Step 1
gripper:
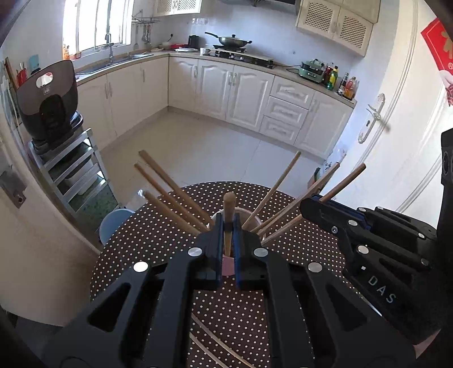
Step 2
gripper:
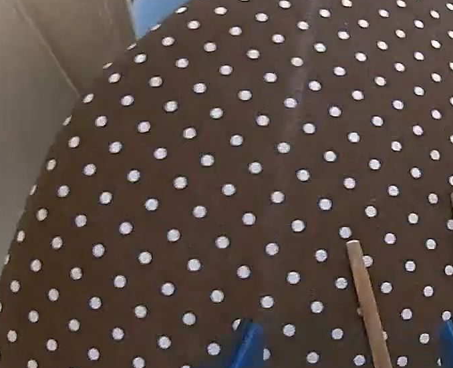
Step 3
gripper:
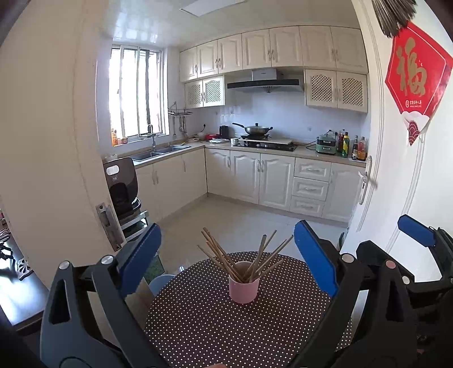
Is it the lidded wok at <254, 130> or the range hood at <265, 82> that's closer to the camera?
The range hood
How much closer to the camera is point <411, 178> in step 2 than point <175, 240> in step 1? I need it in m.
0.17 metres
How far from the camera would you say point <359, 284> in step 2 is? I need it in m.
0.13 metres
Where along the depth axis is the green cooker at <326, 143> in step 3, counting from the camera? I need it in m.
1.61 metres
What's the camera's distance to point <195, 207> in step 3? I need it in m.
2.22 metres
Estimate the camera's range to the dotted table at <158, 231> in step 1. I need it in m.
0.31 metres
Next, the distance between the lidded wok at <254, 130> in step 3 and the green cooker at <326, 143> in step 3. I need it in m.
0.88 metres
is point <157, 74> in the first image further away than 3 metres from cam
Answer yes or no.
No
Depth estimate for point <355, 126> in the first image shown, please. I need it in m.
1.07 metres
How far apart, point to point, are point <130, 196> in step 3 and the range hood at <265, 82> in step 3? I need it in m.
1.71 metres
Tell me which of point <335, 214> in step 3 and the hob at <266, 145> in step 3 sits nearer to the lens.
Point <335, 214> in step 3
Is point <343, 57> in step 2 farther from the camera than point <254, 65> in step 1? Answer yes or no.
No
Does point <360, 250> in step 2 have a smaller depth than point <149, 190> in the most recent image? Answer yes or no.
Yes
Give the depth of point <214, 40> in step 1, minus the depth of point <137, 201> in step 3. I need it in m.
0.78 metres
